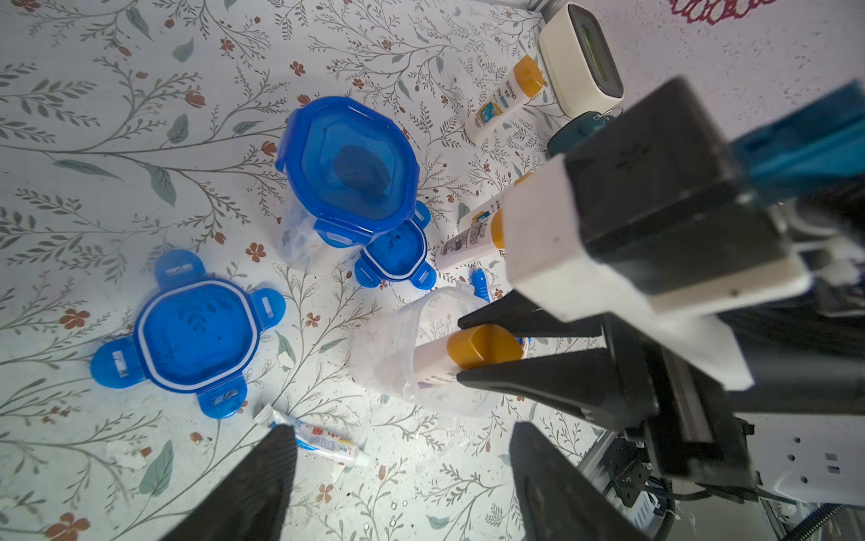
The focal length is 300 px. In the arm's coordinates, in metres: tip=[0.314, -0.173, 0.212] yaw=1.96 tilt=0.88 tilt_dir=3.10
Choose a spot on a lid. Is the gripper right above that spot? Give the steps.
Lid: at (347, 160)
Going straight down, the gripper lands at: (308, 394)
Offset right in the picture ≈ -0.012 m (measured parallel to the ground, though from here the point appears right of the landing spot)
Offset up in the picture ≈ 0.132 m
Picture right, in the arm's axes = (cos(yaw), sin(yaw)) = (cos(1.96), sin(1.96)) = (-0.379, 0.925)
Picture up, in the arm's axes = (-sin(yaw), cos(yaw)) = (-0.925, -0.379)
Move = offset right × picture right + offset up × picture up = -0.012 × (-0.379, 0.925) + 0.132 × (-0.925, -0.379) = (-0.118, -0.061) m
New position = tip + move = (0.314, -0.173) + (-0.118, -0.061) = (0.196, -0.234) m
Length of the move = √((-0.118)² + (-0.061)²) = 0.133 m
Lined up (within 0.02 m)? 0.133 ≥ 0.02, so no
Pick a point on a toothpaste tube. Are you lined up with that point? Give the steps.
Toothpaste tube: at (316, 440)
Going straight down, the gripper lands at: (308, 394)
Offset right in the picture ≈ 0.008 m
Offset up in the picture ≈ -0.033 m
Picture right, in the arm's axes = (cos(yaw), sin(yaw)) = (cos(1.96), sin(1.96)) = (-0.379, 0.925)
Picture up, in the arm's axes = (-sin(yaw), cos(yaw)) = (-0.925, -0.379)
Move = offset right × picture right + offset up × picture up = 0.008 × (-0.379, 0.925) + (-0.033) × (-0.925, -0.379) = (0.027, 0.020) m
New position = tip + move = (0.314, -0.173) + (0.027, 0.020) = (0.341, -0.153) m
Length of the move = √(0.027² + 0.020²) = 0.034 m
Lined up (within 0.02 m)? 0.034 ≥ 0.02, so no
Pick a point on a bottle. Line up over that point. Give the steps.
Bottle: at (521, 85)
Going straight down, the gripper lands at: (308, 394)
Offset right in the picture ≈ 0.207 m
Offset up in the picture ≈ 0.334 m
Picture right, in the arm's axes = (cos(yaw), sin(yaw)) = (cos(1.96), sin(1.96)) = (-0.379, 0.925)
Picture up, in the arm's axes = (-sin(yaw), cos(yaw)) = (-0.925, -0.379)
Move = offset right × picture right + offset up × picture up = 0.207 × (-0.379, 0.925) + 0.334 × (-0.925, -0.379) = (-0.387, 0.065) m
New position = tip + move = (0.314, -0.173) + (-0.387, 0.065) = (-0.073, -0.108) m
Length of the move = √((-0.387)² + 0.065²) = 0.392 m
Lined up before the move (within 0.02 m)? 0.392 ≥ 0.02, so no
